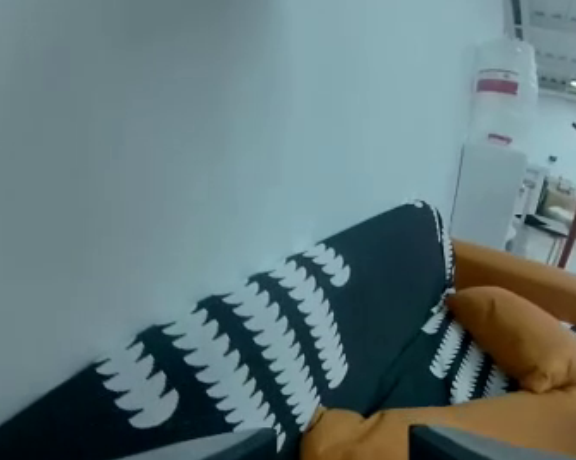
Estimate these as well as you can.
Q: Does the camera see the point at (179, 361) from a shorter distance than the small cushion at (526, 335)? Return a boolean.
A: True
